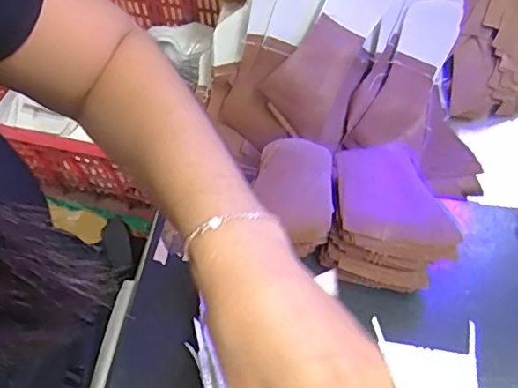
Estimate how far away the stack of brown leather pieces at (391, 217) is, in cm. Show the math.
Edge pixels: (393, 142), (393, 290)
True size ≈ 10.6 cm
Size in pixels = 290 - 142 = 148 px
Focal length ≈ 530 px
Distance = focal length · true size / size in pixels = 530 · 10.6 / 148 = 38.0 cm
